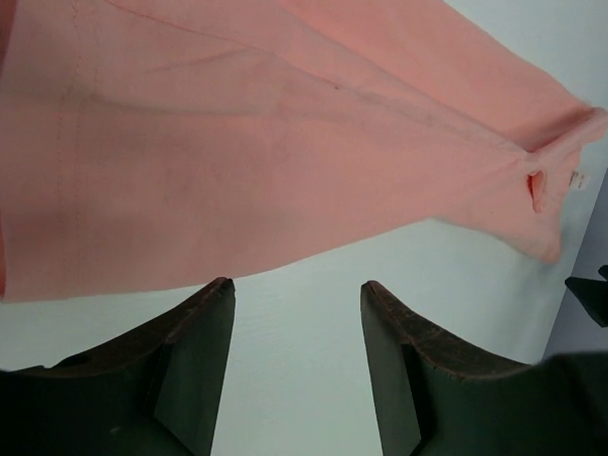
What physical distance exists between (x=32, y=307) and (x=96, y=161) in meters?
0.07

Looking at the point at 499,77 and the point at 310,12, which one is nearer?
the point at 310,12

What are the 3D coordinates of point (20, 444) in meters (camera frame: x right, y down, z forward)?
(-0.033, 0.025, 0.046)

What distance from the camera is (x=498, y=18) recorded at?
317 millimetres

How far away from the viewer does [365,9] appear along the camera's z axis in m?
0.23

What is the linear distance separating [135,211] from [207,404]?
11.3 centimetres

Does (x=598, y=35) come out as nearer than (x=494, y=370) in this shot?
No

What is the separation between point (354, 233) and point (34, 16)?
0.701 feet

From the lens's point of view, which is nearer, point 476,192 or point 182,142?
point 182,142

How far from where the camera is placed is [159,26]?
17.1 centimetres

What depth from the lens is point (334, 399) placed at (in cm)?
34.8

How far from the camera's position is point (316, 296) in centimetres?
28.9

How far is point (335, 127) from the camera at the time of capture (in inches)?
9.76

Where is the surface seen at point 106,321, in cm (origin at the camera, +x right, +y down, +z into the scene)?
(-9.9, 4.7, 19.8)

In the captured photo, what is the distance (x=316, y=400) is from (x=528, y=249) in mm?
351

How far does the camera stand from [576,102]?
18.14 inches

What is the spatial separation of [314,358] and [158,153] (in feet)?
0.66

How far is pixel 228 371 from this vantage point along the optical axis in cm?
25.8

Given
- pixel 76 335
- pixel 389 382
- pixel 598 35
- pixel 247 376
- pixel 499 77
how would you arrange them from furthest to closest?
pixel 598 35 → pixel 499 77 → pixel 247 376 → pixel 76 335 → pixel 389 382

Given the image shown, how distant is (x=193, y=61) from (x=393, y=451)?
174 mm

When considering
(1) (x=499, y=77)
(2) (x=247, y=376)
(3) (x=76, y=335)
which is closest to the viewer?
(3) (x=76, y=335)

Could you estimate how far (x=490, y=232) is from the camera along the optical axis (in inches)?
16.21

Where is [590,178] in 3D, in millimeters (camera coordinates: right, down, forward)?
(465, -80, 623)
